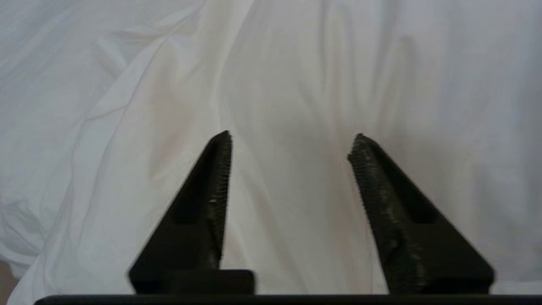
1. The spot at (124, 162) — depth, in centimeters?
24.5 centimeters
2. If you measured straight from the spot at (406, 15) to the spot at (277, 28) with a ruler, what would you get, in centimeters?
9.2 centimeters
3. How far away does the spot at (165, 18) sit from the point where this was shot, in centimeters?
29.9 centimeters
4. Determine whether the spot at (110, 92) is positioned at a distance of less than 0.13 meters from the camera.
Nope
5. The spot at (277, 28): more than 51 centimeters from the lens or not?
Nope
